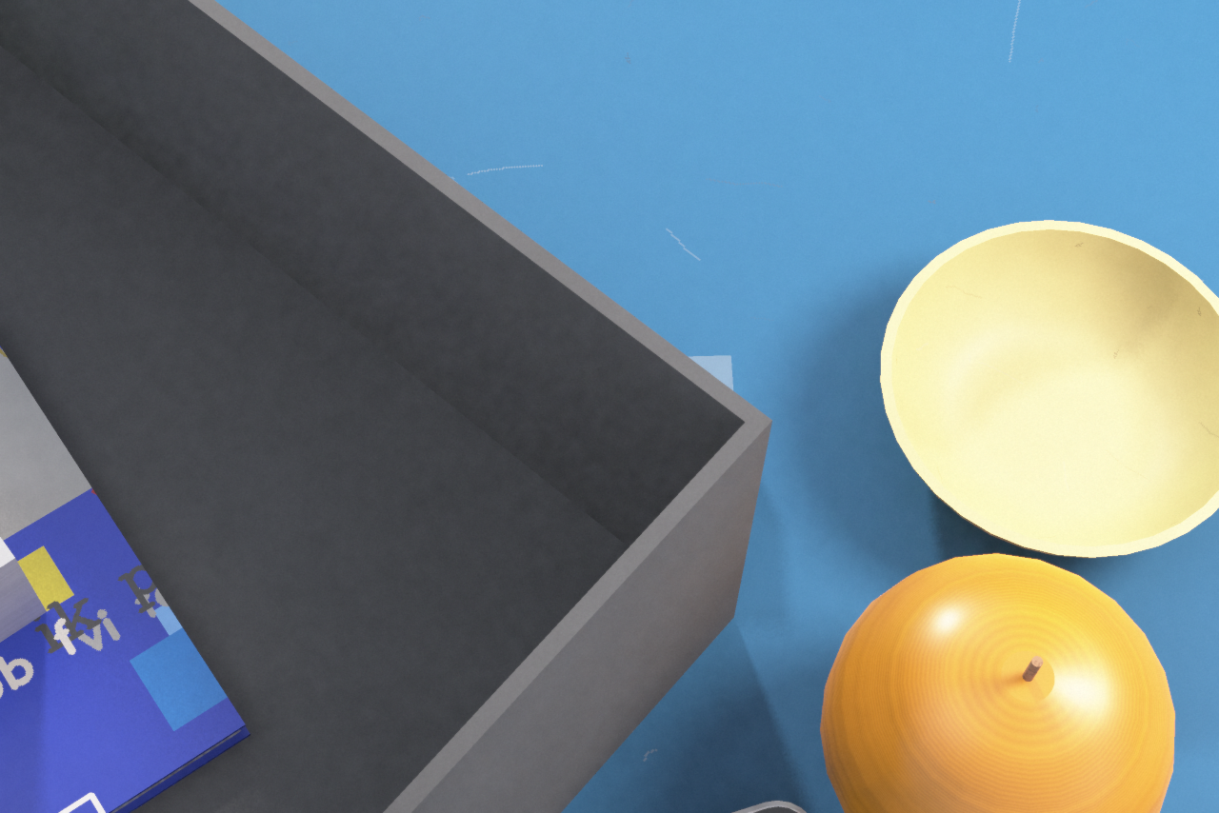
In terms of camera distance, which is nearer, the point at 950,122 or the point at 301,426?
the point at 301,426

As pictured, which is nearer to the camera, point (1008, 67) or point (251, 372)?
point (251, 372)

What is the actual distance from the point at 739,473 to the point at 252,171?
0.177 m

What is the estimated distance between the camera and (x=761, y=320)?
56.3 centimetres

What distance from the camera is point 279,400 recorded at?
1.792 ft

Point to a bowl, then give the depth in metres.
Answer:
[1059,387], 0.550 metres

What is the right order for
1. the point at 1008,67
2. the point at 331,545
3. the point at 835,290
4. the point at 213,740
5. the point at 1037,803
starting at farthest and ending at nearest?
the point at 1008,67 → the point at 835,290 → the point at 331,545 → the point at 213,740 → the point at 1037,803

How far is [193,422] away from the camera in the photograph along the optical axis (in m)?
0.543

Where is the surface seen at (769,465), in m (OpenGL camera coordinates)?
(0.045, -0.016, -0.542)

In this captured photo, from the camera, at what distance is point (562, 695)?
41.7cm

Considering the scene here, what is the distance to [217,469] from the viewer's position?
53.6cm

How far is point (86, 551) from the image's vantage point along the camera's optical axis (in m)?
0.515

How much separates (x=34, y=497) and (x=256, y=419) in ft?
0.208

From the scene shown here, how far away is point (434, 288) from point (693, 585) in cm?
10.1

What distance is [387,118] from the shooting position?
593mm

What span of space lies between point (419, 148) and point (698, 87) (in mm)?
88

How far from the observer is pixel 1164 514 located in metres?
0.519

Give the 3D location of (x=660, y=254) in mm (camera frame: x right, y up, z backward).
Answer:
(15, 45, -572)
